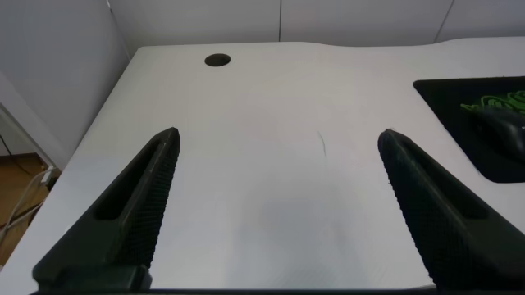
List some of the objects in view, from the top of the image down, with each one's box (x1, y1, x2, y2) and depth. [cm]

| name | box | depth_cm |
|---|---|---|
| black mouse pad | [413, 77, 525, 183] | 48.3 |
| black computer mouse | [474, 107, 525, 161] | 39.2 |

